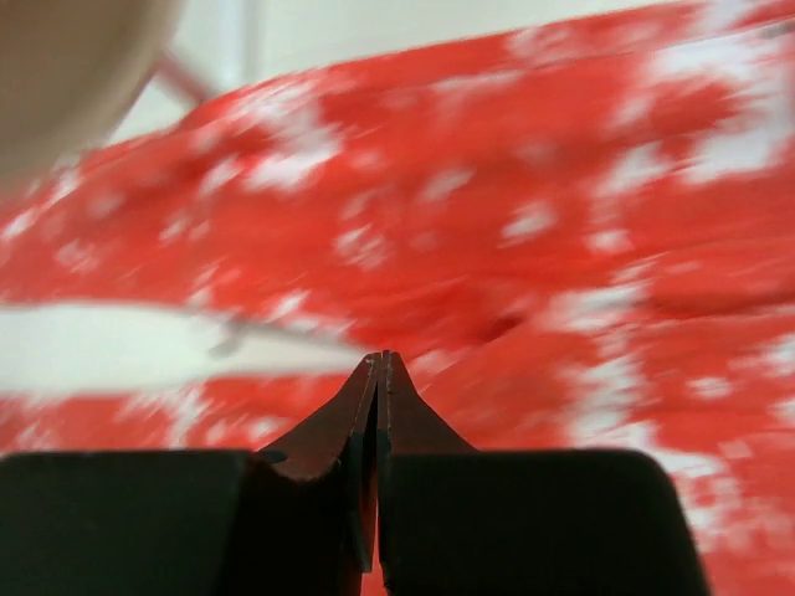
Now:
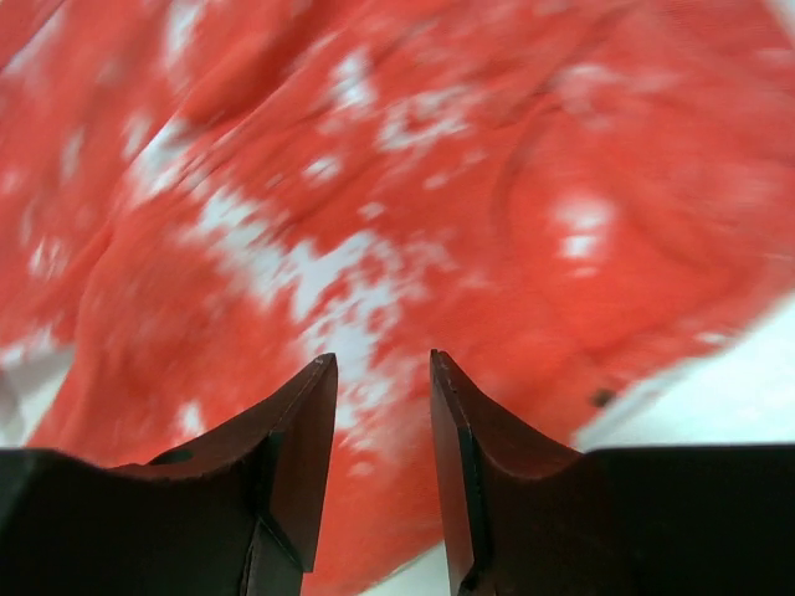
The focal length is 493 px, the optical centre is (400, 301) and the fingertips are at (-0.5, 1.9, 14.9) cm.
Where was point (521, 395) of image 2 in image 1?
out of view
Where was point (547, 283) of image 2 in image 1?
out of view
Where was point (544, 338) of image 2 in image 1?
out of view
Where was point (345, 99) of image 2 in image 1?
[770, 357]
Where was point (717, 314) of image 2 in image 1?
out of view
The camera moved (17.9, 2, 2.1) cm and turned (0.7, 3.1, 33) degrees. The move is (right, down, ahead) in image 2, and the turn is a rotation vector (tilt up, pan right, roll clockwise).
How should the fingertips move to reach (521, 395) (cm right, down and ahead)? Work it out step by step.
In image 1: out of view, so can't triangulate
Depth by eye ≈ 19.4 cm
Right of the camera = (x − centre x) × depth / focal length = (521 − 400) × 19.4 / 493 = 4.8 cm
Down from the camera = (y − centre y) × depth / focal length = (395 − 301) × 19.4 / 493 = 3.7 cm
Offset = (right, down, depth) − fingertips = (4.8, 3.7, 19.4) − (-0.5, 1.9, 14.9) = (5.3, 1.8, 4.5) cm
Would the fingertips close on that exact spot? no
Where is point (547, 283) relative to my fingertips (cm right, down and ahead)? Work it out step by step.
In image 1: out of view, so can't triangulate
Depth by eye ≈ 19.1 cm
Right of the camera = (x − centre x) × depth / focal length = (547 − 400) × 19.1 / 493 = 5.7 cm
Down from the camera = (y − centre y) × depth / focal length = (283 − 301) × 19.1 / 493 = -0.7 cm
Offset = (right, down, depth) − fingertips = (5.7, -0.7, 19.1) − (-0.5, 1.9, 14.9) = (6.2, -2.6, 4.2) cm
Would the fingertips close on that exact spot? no
